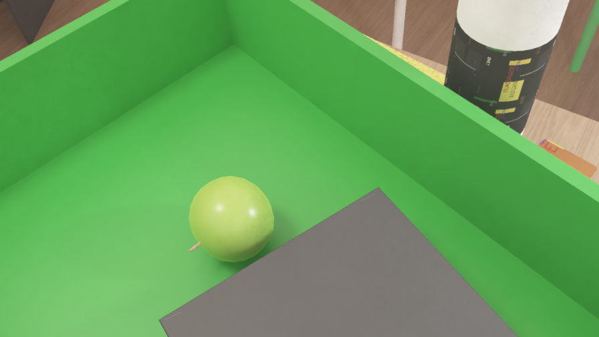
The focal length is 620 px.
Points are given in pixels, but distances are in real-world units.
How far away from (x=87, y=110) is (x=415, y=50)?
1394mm

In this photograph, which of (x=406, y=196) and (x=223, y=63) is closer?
(x=406, y=196)

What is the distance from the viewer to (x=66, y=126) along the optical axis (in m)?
0.593

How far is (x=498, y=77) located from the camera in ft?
1.540

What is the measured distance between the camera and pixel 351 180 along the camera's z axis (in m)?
0.567

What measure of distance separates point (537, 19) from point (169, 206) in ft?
1.122

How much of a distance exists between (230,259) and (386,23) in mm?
1563

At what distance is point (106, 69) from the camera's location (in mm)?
587

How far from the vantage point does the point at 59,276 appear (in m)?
0.527

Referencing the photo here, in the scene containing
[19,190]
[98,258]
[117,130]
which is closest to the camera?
[98,258]

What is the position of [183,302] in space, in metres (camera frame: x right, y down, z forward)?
(-0.095, 0.109, 0.505)

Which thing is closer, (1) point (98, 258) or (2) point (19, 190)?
(1) point (98, 258)

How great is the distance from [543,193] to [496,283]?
9.7 centimetres

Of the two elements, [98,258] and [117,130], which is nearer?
[98,258]

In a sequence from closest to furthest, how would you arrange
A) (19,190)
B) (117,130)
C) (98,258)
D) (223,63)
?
(98,258)
(19,190)
(117,130)
(223,63)

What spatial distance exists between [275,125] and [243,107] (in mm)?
42

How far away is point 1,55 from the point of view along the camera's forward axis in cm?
195.1

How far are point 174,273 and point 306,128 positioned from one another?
191mm

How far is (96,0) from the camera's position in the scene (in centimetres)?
208.8

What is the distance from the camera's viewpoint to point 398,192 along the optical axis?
0.556 m

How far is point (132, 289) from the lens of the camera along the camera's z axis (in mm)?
515

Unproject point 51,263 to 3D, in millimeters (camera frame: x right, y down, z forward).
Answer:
(-214, 82, 535)

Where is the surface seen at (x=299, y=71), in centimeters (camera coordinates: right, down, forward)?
(0.0, -9.5, 60.8)
